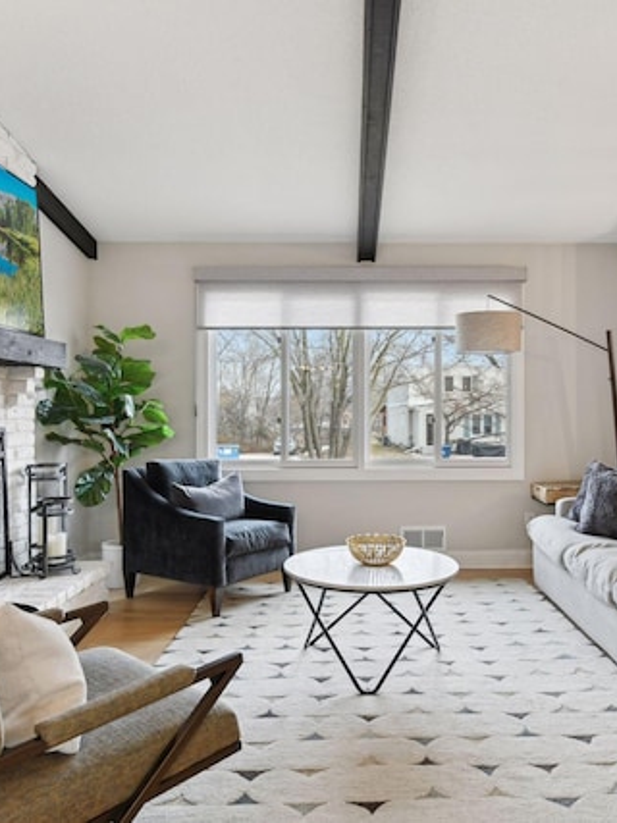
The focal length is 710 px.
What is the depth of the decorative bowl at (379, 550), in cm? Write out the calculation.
Edges: (346, 546), (405, 546)
True span ≈ 26.8 cm
Apparent span = 405 - 346 = 59 px
Depth = focal length * true span / apparent span = 710 * 26.8 / 59 = 322.5 cm
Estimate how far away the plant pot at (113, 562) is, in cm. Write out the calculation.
Edges: (111, 539), (113, 589)
True span ≈ 32.1 cm
Apparent span = sqrt((113 - 111)^2 + (589 - 539)^2) = 50 px
Depth = focal length * true span / apparent span = 710 * 32.1 / 50 = 455.8 cm
